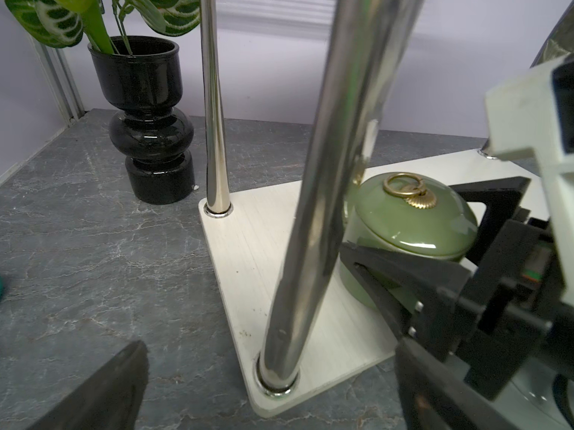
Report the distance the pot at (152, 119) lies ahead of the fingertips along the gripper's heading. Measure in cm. 25.2
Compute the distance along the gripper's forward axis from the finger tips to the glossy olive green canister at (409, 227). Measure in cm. 6.8
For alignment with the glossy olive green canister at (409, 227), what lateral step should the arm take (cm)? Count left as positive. -8.5
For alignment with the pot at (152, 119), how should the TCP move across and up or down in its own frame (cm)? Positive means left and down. [13.4, -4.5]
